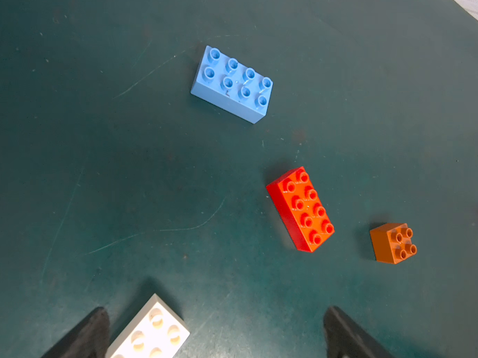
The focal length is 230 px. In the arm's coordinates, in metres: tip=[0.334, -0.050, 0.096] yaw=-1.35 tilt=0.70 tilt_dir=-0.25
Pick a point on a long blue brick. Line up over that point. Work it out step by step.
Long blue brick: at (229, 84)
Going straight down, the gripper lands at: (176, 282)
Gap right in the picture ≈ 0.035 m
Gap up in the picture ≈ 0.143 m
Picture right, in the arm's axes = (cos(yaw), sin(yaw)) = (cos(-1.35), sin(-1.35)) = (0.219, -0.976)
Picture up, in the arm's axes = (-sin(yaw), cos(yaw)) = (0.976, 0.219)
Move = gap right × picture right + gap up × picture up = 0.035 × (0.219, -0.976) + 0.143 × (0.976, 0.219) = (0.147, -0.003) m
Target = tip + move = (0.334, -0.050) + (0.147, -0.003) = (0.481, -0.053) m
Distance to move = √(0.147² + (-0.003)²) = 0.147 m
Lined up before moving (within 0.02 m)? 0.147 ≥ 0.02, so no
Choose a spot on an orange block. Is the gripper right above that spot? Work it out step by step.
Orange block: at (394, 247)
Going straight down, the gripper lands at: (176, 282)
Gap right in the picture ≈ 0.208 m
Gap up in the picture ≈ 0.019 m
Picture right, in the arm's axes = (cos(yaw), sin(yaw)) = (cos(-1.35), sin(-1.35)) = (0.219, -0.976)
Picture up, in the arm's axes = (-sin(yaw), cos(yaw)) = (0.976, 0.219)
Move = gap right × picture right + gap up × picture up = 0.208 × (0.219, -0.976) + 0.019 × (0.976, 0.219) = (0.064, -0.199) m
Target = tip + move = (0.334, -0.050) + (0.064, -0.199) = (0.398, -0.249) m
Distance to move = √(0.064² + (-0.199)²) = 0.209 m
Lined up (within 0.02 m)? 0.209 ≥ 0.02, so no
